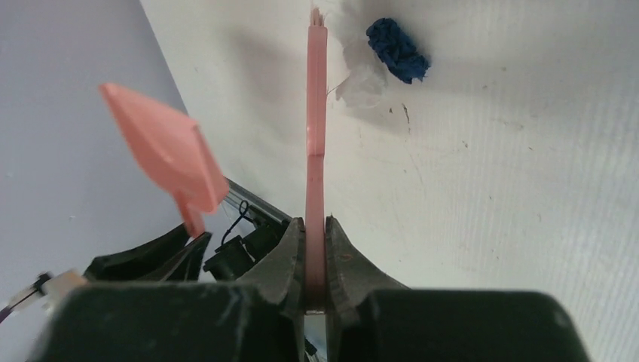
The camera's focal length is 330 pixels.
the surface at (x=38, y=148) depth: 24.4 inches
range the surface at (x=38, y=148) to the surface at (x=588, y=217): 32.7 inches
estimated depth of the surface at (x=68, y=237): 27.8 inches
viewer distance to the surface at (x=32, y=195): 25.2 inches
farther object (the surface at (x=588, y=217) | the surface at (x=282, y=106)): the surface at (x=282, y=106)
